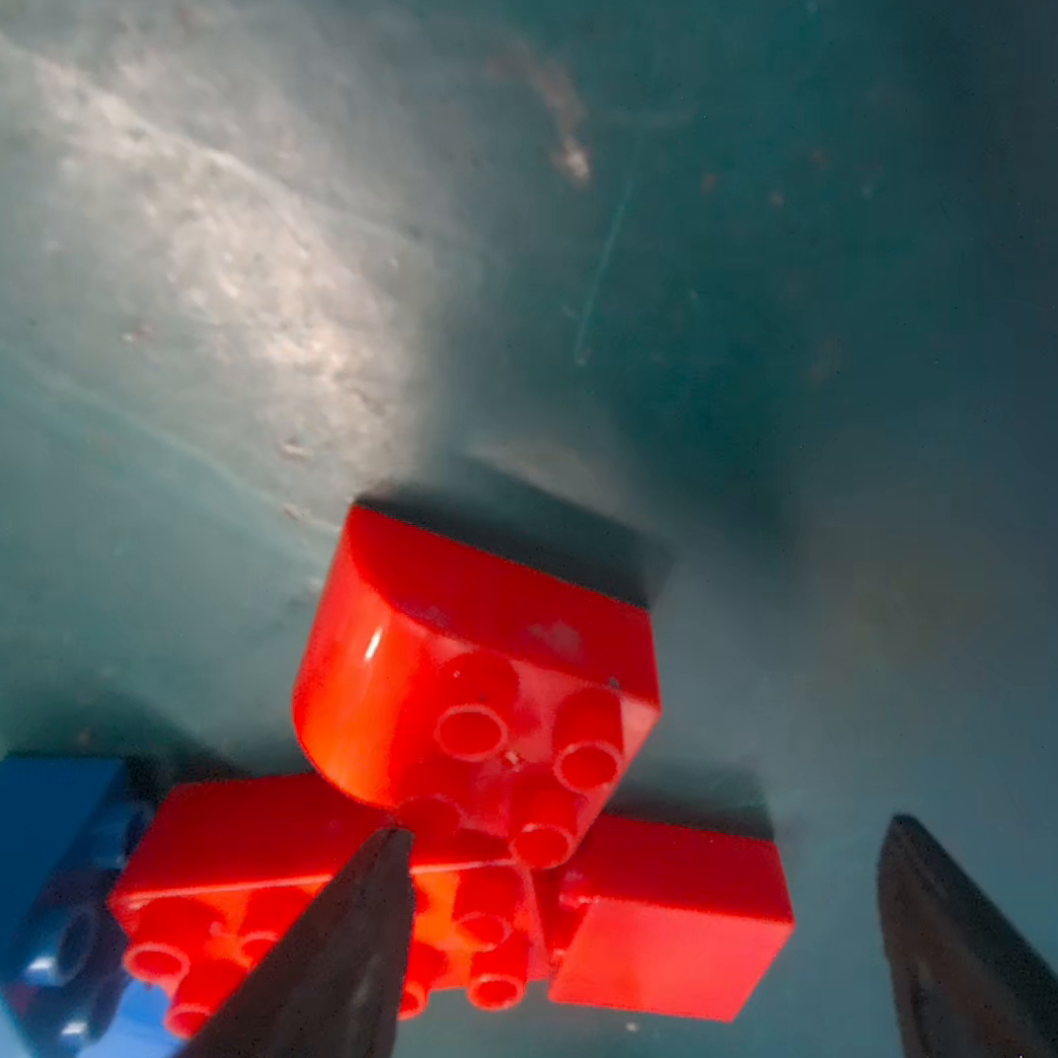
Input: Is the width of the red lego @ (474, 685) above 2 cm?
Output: yep
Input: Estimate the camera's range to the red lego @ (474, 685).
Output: roughly 9 cm
